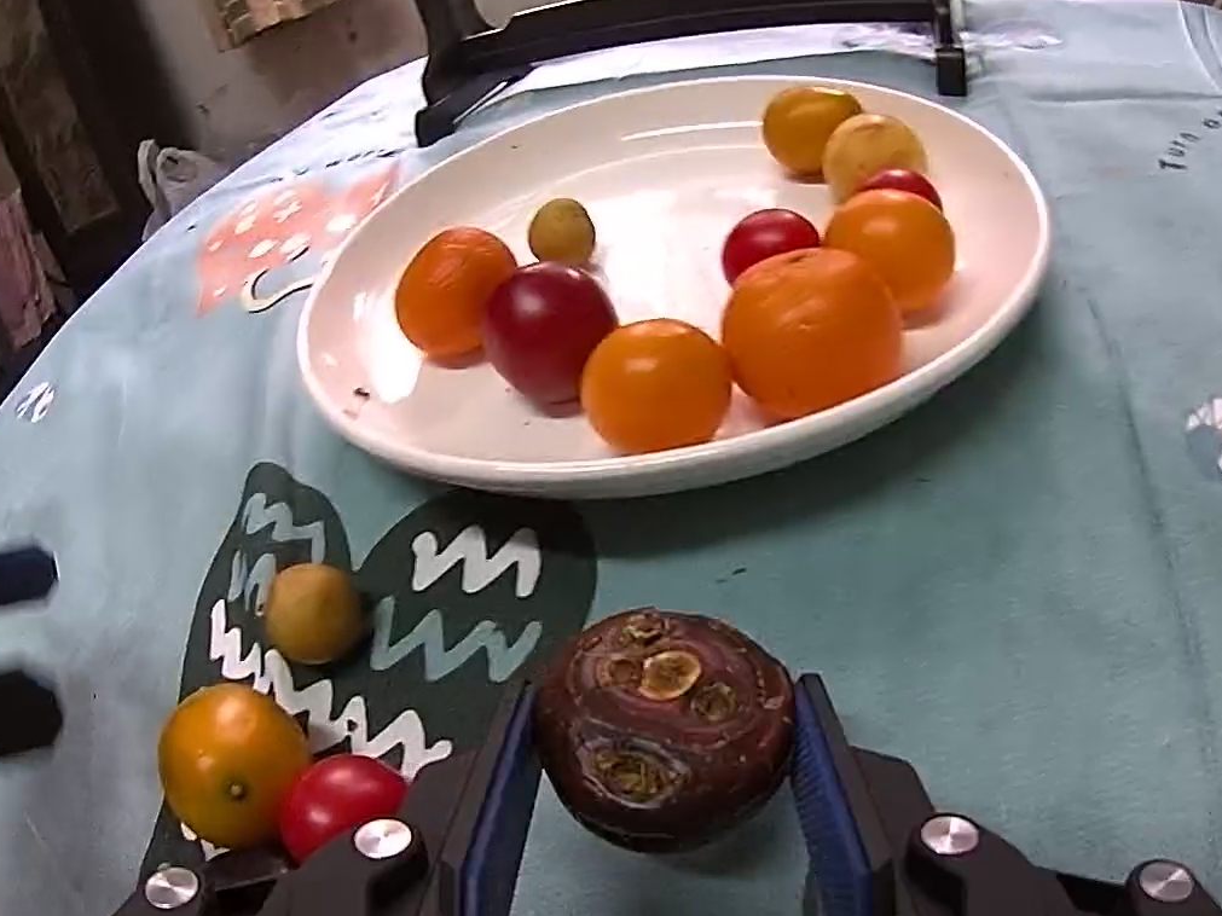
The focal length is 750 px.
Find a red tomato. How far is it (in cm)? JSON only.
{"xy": [332, 796], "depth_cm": 12.7}
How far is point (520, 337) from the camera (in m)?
0.195
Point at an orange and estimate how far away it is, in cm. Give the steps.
Location: (810, 328)
Edge pixels: (728, 357), (893, 300)
Apparent size = sqrt((893 - 728)^2 + (357 - 300)^2) = 175 px
Actual size: about 4.2 cm
Depth = focal length * actual size / apparent size = 750 * 4.2 / 175 = 18.0 cm
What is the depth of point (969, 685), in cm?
13.8
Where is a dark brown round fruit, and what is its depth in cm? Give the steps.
Location: (662, 714)
Edge pixels: (537, 716), (789, 748)
Apparent size = sqrt((789 - 537)^2 + (748 - 716)^2) = 254 px
Actual size: about 4.0 cm
Depth = focal length * actual size / apparent size = 750 * 4.0 / 254 = 11.8 cm
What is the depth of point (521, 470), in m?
0.157
